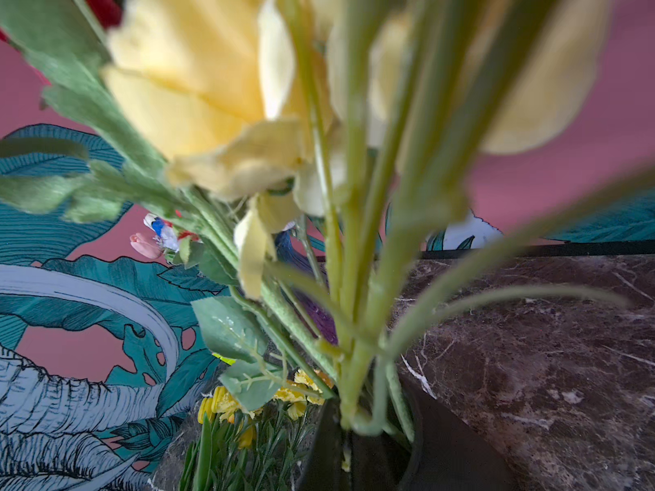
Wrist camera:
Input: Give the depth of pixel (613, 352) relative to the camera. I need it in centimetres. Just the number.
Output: 26.2
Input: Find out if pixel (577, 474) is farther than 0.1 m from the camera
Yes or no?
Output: yes
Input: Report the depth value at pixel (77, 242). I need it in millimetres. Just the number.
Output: 551
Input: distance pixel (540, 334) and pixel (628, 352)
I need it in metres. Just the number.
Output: 0.073
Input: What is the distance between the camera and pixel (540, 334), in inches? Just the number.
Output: 12.2
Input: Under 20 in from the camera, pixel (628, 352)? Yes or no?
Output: yes
